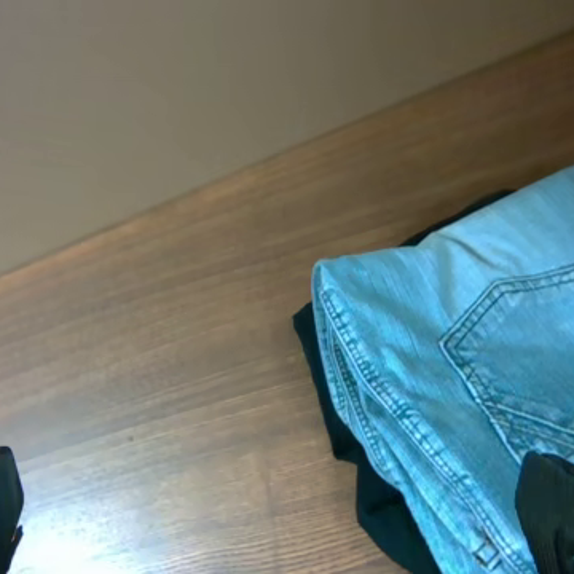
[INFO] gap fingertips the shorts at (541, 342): 28.6 cm.
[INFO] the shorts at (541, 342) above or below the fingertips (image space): Above.
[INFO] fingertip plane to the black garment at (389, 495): 16.4 cm.
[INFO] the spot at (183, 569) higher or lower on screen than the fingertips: Lower.
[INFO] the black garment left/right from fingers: 6.6 cm right.
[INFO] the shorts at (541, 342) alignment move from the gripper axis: 16.4 cm right / 9.7 cm down.
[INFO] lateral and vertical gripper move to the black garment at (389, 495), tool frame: 6.6 cm right / 17.8 cm down.
